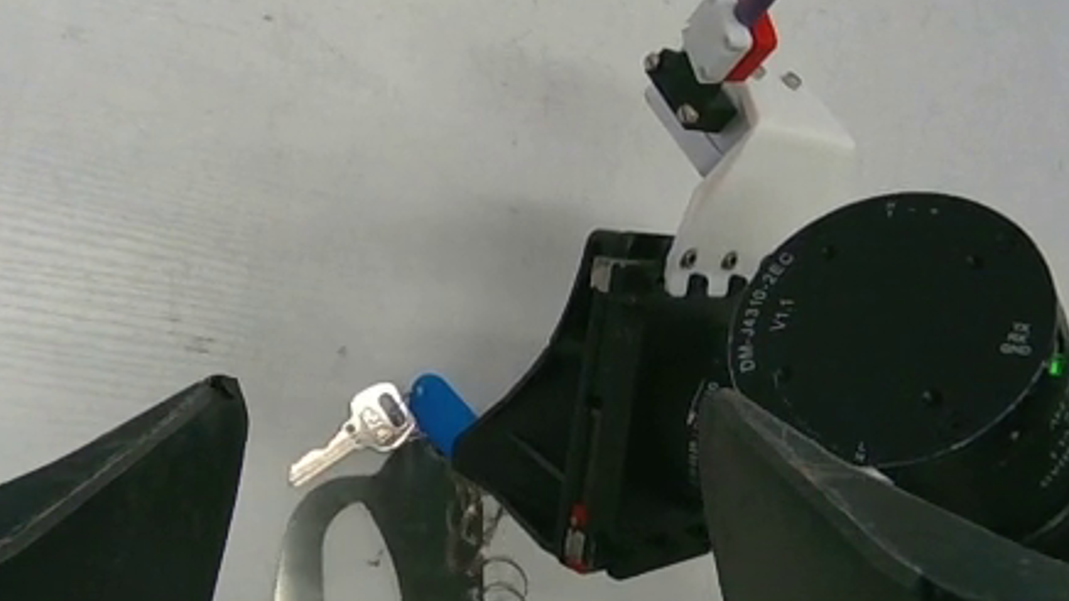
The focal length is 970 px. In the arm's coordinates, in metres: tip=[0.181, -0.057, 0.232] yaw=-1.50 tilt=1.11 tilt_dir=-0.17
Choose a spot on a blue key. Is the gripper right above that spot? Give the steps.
Blue key: pixel (440, 413)
Where the gripper would land: (214, 434)
Error right in the picture ≈ 0.081 m
Error up in the picture ≈ 0.010 m
Picture right, in the arm's axes = (cos(yaw), sin(yaw)) = (cos(-1.50), sin(-1.50)) = (0.071, -0.997)
Picture up, in the arm's axes = (-sin(yaw), cos(yaw)) = (0.997, 0.071)
Move = error right · picture right + error up · picture up = 0.081 · (0.071, -0.997) + 0.010 · (0.997, 0.071) = (0.016, -0.080) m
Goal = tip + move = (0.181, -0.057) + (0.016, -0.080) = (0.197, -0.137) m
Length of the move = √(0.016² + (-0.080)²) = 0.082 m
Lined up (within 0.02 m)? 0.082 ≥ 0.02, so no
